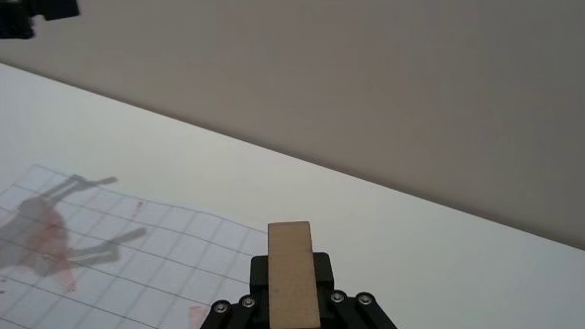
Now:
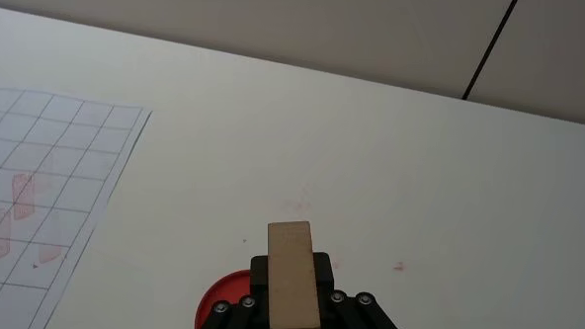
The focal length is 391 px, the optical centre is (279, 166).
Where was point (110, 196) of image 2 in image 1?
out of view
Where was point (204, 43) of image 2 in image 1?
[358, 174]
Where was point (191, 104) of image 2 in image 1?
[351, 242]
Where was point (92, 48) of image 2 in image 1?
[253, 168]
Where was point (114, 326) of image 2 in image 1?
out of view
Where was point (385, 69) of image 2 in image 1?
[562, 228]
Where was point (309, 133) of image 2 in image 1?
[482, 296]
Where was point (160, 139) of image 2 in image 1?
hidden
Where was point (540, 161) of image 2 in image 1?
out of view
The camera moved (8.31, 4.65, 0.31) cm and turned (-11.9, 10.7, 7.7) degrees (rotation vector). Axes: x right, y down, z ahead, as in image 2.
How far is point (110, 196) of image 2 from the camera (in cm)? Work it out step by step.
In image 1: out of view, so can't triangulate
Depth ≈ 28.3 cm
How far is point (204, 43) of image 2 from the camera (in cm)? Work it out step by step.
In image 1: (358, 174)
Lens distortion: small
Without the rotation = (358, 174) rotated by (11.9, -10.7, -7.7) degrees = (280, 87)
Disparity in x = 280 - 204 = 76 px
Pixels from centre = 280 - 279 = 1 px
Depth = (focal length · move right - pixels from centre · move ahead) / disparity = (391 · 8.31 - 1 · 0.31) / 76 = (3249.21 - 0.31) / 76 = 3248.9 / 76 = 42.7 cm
